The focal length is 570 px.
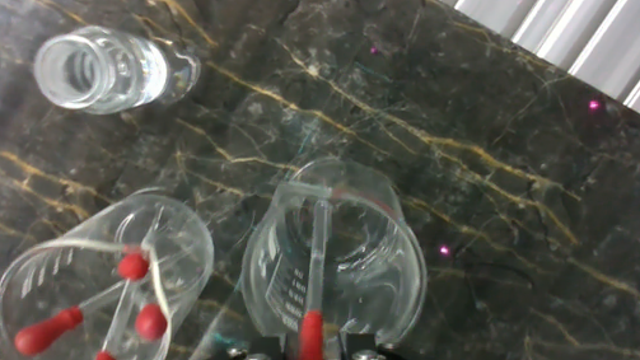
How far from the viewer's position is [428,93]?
1.129ft

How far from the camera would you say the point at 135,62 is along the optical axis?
0.307m

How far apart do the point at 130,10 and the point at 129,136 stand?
0.247 ft

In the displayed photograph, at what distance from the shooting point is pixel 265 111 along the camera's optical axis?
0.352 meters

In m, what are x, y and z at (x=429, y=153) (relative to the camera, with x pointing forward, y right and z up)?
(0.352, 0.067, 0.016)

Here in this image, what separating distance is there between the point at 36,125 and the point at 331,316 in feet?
0.731

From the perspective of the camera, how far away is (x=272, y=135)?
355 mm

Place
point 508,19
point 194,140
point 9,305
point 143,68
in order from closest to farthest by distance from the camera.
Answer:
point 9,305, point 143,68, point 508,19, point 194,140

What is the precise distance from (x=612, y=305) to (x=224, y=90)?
279 millimetres

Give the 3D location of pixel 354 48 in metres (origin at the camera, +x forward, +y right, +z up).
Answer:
(0.341, 0.020, 0.078)

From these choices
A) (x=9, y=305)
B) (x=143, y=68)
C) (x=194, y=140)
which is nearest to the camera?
(x=9, y=305)

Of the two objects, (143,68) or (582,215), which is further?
(582,215)

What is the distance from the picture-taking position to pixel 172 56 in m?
0.348

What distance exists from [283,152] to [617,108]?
0.200 m

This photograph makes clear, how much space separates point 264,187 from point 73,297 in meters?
0.134

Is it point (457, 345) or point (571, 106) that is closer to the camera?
point (571, 106)

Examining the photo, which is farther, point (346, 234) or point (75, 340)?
point (346, 234)

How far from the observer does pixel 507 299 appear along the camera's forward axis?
0.369m

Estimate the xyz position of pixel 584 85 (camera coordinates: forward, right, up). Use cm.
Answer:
(33.8, 15.5, 5.5)

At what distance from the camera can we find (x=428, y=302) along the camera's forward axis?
37.2cm

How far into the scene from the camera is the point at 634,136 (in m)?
0.343

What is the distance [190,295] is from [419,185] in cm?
16.1

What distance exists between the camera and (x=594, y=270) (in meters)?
0.361
